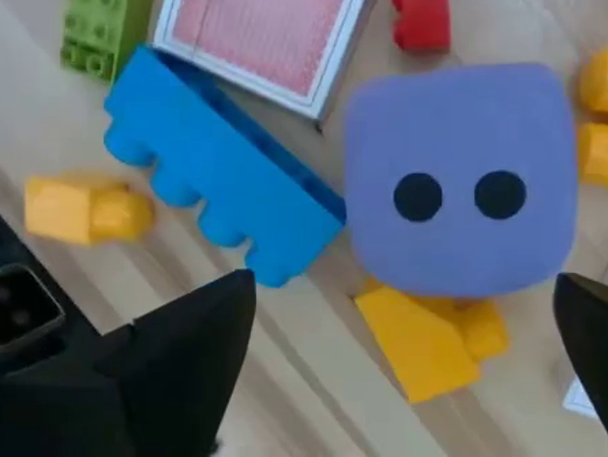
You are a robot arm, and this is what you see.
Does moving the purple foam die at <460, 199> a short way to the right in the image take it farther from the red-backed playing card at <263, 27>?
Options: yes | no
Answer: yes
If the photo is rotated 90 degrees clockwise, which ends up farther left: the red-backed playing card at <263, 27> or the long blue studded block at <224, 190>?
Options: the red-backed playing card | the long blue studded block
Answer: the long blue studded block
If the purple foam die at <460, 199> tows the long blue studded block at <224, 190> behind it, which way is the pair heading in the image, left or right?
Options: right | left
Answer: right
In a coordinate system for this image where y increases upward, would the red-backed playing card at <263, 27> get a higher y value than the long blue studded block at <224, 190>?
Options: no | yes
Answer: yes
